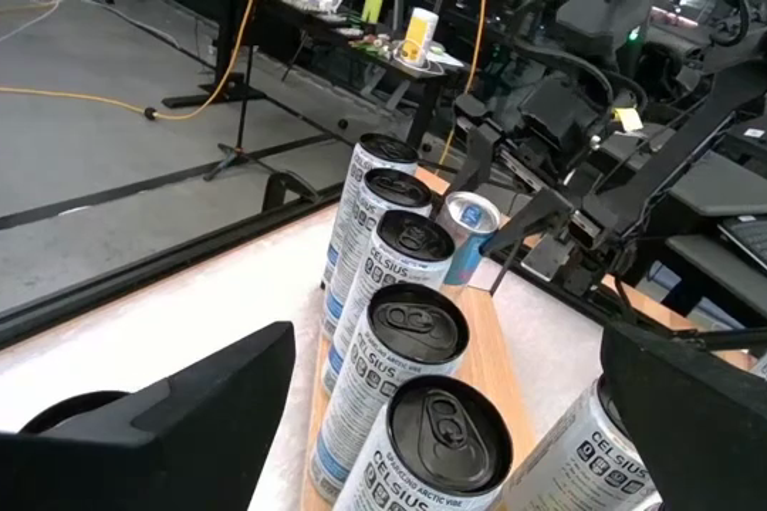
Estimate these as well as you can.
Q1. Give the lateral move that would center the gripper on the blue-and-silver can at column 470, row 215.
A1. right: 1.9 in

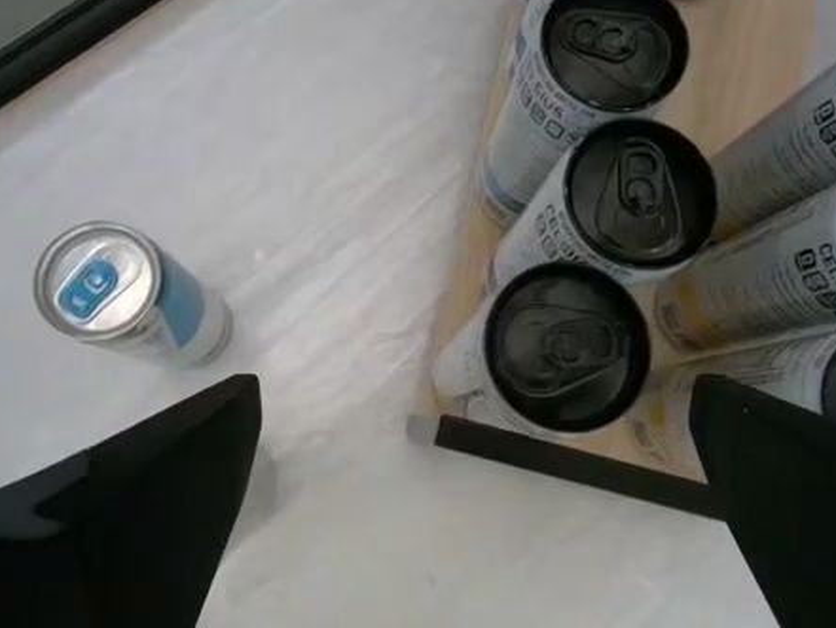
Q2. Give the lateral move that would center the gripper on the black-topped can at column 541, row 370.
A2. right: 1.2 in

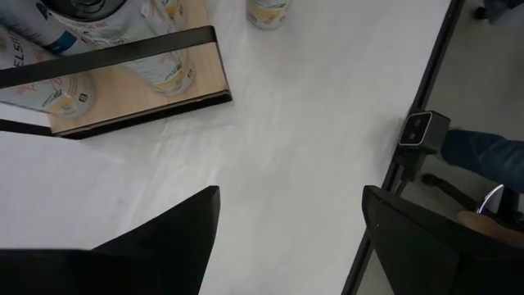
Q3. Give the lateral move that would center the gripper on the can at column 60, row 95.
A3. left: 8.0 in

